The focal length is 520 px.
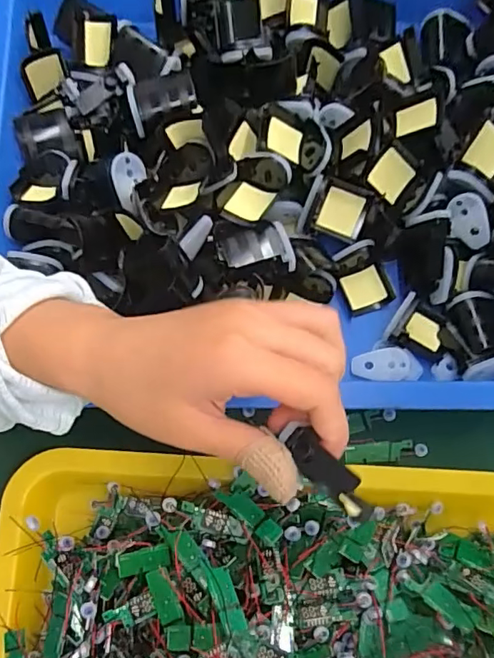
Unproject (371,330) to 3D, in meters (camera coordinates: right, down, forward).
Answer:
(0.085, 0.008, 0.378)

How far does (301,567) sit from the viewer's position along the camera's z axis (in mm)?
263

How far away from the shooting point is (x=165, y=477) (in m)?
0.291

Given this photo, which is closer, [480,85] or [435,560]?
[435,560]

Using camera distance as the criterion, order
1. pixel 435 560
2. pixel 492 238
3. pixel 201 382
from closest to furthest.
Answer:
pixel 201 382 < pixel 435 560 < pixel 492 238

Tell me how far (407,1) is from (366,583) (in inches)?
16.69

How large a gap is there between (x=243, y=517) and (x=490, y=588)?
14.8 cm

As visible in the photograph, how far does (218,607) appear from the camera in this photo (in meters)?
0.242

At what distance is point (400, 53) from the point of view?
1.431ft

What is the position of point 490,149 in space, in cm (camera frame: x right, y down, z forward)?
(15.5, -10.5, 38.5)

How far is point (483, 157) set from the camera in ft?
1.277

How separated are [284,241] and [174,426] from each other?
0.551 feet

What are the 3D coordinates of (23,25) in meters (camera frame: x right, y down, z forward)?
(-0.155, -0.196, 0.401)

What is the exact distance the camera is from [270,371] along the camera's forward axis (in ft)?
0.659

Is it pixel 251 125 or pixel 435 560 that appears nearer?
pixel 435 560

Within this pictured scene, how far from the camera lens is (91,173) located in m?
0.367

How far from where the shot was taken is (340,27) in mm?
448

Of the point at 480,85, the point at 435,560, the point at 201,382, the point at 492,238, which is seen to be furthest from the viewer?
the point at 480,85

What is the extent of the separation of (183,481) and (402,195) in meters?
0.241

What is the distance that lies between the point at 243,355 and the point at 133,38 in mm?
287

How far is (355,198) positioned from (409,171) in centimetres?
3.9

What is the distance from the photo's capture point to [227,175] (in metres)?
0.349

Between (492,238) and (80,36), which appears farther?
(80,36)
